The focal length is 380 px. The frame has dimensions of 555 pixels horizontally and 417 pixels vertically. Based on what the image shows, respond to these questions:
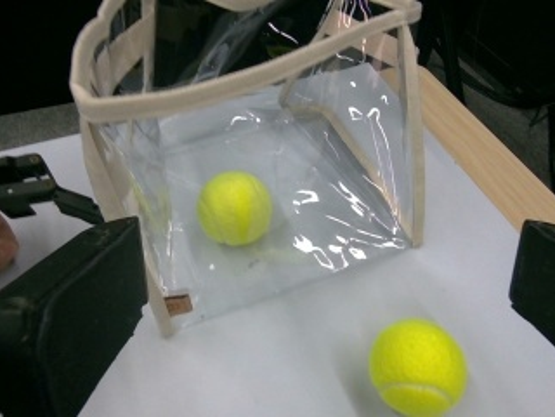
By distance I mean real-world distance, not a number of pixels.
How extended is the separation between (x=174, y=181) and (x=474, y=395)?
33.9 centimetres

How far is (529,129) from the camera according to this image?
1.39m

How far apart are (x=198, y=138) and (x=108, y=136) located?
267mm

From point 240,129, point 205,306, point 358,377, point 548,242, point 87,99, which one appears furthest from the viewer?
point 240,129

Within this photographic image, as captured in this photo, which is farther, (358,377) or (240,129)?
(240,129)

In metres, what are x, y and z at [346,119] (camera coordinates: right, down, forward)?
(0.085, -0.111, 0.463)

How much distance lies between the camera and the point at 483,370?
0.30 metres

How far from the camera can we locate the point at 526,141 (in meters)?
1.35

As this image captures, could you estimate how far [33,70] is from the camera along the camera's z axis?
1189mm

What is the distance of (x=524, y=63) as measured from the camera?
1378 millimetres

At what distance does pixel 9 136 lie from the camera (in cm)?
128.7

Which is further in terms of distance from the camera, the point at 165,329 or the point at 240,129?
the point at 240,129

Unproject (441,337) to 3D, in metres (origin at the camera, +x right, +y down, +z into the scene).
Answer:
(0.113, 0.089, 0.253)

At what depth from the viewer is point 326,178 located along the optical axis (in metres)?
0.41

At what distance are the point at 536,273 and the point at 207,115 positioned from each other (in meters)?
0.41

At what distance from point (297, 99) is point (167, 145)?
6.23 inches

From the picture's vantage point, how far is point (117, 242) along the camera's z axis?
0.08 metres

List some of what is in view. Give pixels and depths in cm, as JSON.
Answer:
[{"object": "bagged ball", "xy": [236, 207], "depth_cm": 31.6}, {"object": "loose ball", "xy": [415, 365], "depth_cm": 24.2}]
